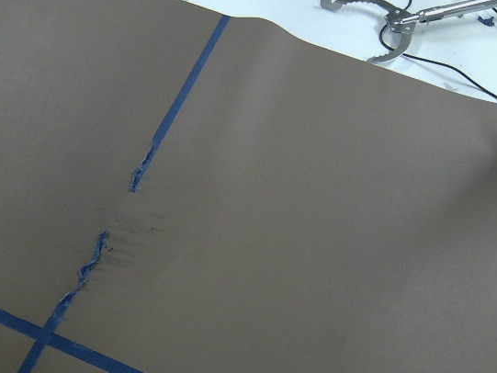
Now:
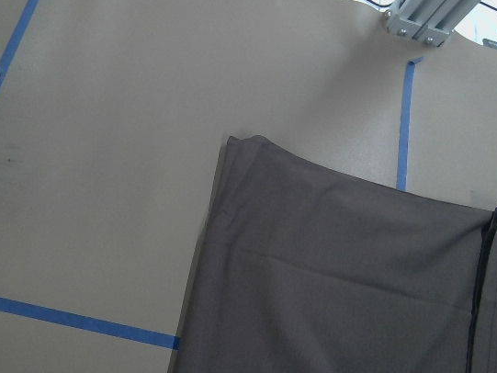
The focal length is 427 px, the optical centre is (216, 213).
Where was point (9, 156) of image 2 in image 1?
[153, 225]
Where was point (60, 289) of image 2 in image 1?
[185, 367]
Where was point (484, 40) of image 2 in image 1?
out of view
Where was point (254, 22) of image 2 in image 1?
[397, 118]
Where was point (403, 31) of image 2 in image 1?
out of view
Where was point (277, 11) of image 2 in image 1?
[421, 109]
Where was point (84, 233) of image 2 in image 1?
[214, 311]
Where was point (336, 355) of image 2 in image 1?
out of view
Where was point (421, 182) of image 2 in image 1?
out of view
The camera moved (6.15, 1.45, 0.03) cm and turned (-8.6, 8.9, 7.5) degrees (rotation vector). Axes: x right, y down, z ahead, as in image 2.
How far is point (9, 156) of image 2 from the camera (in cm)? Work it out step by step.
Match in image 1: (153, 225)
Lens distortion: small
Without the rotation = (153, 225) rotated by (8.6, -8.9, -7.5) degrees = (80, 173)
Disparity in x = 80 − 9 = 71 px
Pixels from centre = 80 − 216 = -136 px
Depth = (focal length × move right − pixels from centre × move ahead) ÷ disparity = (427 × 6.15 − (-136) × 0.03) ÷ 71 = (2626.05 − (-4.08)) ÷ 71 = 2630.13 ÷ 71 = 37.0 cm
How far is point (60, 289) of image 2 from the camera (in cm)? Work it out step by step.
Match in image 1: (185, 367)
Lens distortion: small
Without the rotation = (185, 367) rotated by (8.6, -8.9, -7.5) degrees = (136, 307)
Disparity in x = 136 − 60 = 76 px
Pixels from centre = 136 − 216 = -80 px
Depth = (focal length × move right − pixels from centre × move ahead) ÷ disparity = (427 × 6.15 − (-80) × 0.03) ÷ 76 = (2626.05 − (-2.4)) ÷ 76 = 2628.45 ÷ 76 = 34.6 cm
